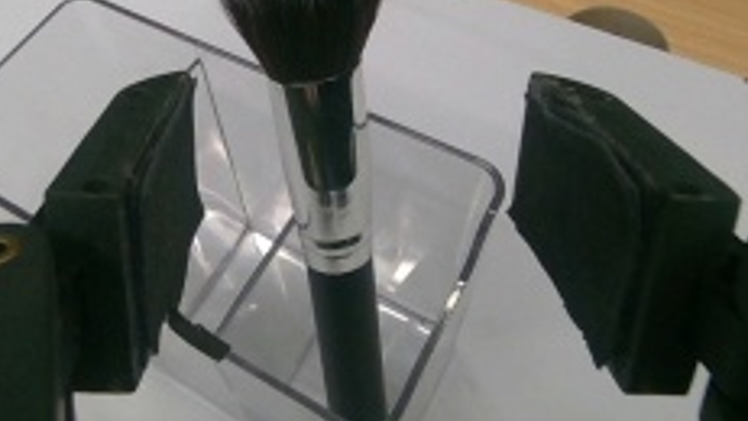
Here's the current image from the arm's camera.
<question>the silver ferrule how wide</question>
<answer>1.8 centimetres.</answer>
